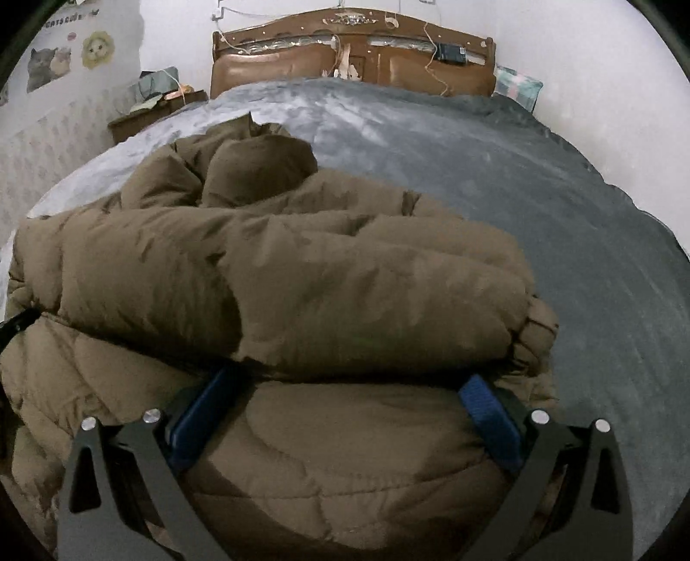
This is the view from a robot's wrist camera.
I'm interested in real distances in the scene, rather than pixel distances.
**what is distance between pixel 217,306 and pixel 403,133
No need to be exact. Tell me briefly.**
Straight-line distance, pixel 217,306 to pixel 403,133: 25 inches.

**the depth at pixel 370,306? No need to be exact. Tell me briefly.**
Measured from the camera, pixel 370,306 is 3 inches away.

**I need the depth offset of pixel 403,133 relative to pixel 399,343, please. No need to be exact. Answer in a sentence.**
The difference in camera distance, pixel 403,133 minus pixel 399,343, is 19 inches.

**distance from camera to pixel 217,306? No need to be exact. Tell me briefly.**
The depth at pixel 217,306 is 4 inches.

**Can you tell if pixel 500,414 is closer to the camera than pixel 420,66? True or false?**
True.

